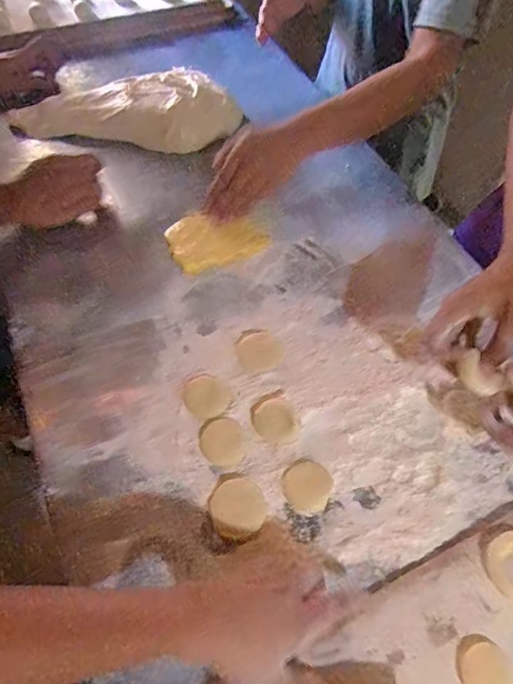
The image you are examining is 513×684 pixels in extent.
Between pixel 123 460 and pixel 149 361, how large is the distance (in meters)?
0.129

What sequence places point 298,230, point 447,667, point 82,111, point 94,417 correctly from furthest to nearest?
point 82,111 → point 298,230 → point 94,417 → point 447,667

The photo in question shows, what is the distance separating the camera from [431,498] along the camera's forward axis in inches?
19.90

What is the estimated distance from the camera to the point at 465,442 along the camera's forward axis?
21.53 inches

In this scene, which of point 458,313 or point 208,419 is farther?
point 208,419

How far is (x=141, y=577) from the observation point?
1.488 feet

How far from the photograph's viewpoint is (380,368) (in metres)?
0.585

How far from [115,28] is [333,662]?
3.693 ft

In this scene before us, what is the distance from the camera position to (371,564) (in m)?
0.474

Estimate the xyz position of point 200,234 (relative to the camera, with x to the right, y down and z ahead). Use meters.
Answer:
(-0.082, -0.158, 0.694)

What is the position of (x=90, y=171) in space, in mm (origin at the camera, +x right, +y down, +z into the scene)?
(-250, -256, 715)

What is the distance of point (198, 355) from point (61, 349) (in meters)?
0.171

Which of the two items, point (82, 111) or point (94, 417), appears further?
point (82, 111)

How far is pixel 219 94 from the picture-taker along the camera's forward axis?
813 millimetres

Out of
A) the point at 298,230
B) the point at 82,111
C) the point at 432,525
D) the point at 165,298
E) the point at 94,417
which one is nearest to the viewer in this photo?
the point at 432,525

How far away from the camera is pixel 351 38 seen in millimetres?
929

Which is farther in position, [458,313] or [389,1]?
[389,1]

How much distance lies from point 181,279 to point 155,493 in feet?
0.963

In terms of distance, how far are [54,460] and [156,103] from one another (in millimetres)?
602

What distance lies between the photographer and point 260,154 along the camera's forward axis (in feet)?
2.344

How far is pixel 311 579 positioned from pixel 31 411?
34.8 cm

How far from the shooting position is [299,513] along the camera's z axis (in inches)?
19.55

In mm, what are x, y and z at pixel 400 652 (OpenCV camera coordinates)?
(130, 281, 426)
